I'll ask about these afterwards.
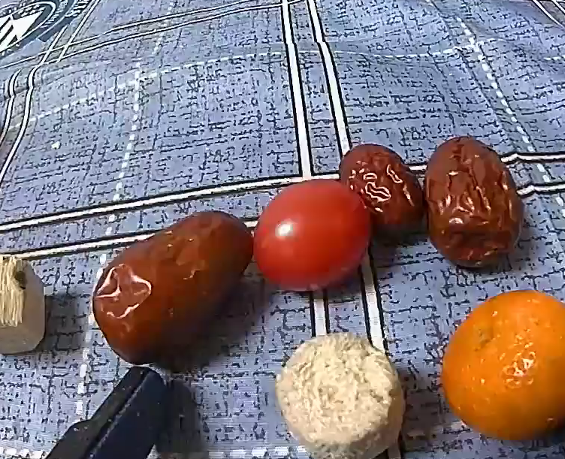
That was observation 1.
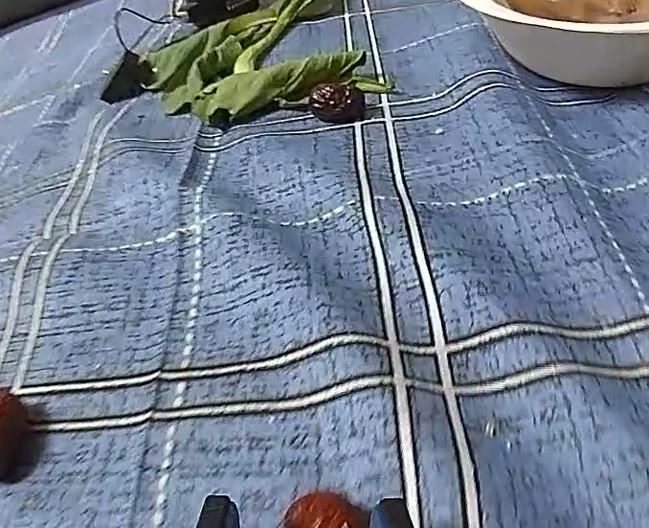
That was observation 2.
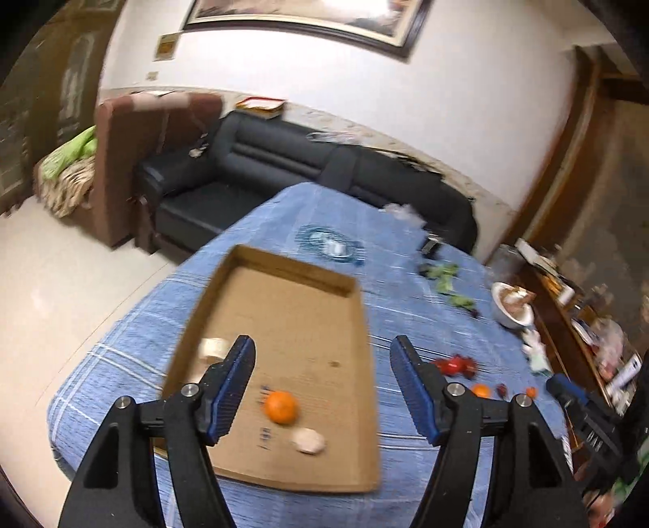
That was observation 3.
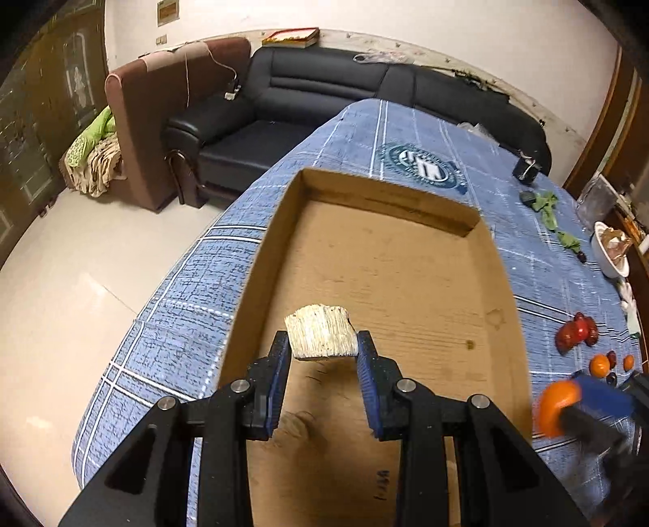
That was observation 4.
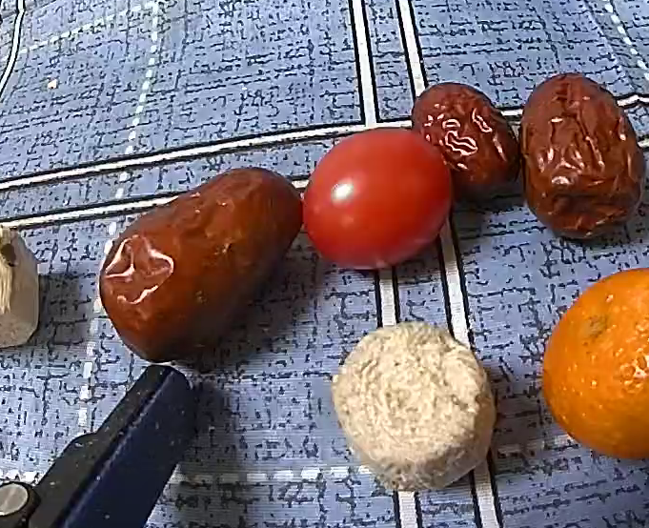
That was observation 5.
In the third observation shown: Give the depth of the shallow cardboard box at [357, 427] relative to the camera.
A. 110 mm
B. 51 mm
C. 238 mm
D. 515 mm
C
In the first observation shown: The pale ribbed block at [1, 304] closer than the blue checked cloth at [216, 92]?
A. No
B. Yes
B
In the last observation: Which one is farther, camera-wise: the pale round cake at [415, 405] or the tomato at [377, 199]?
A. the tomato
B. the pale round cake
A
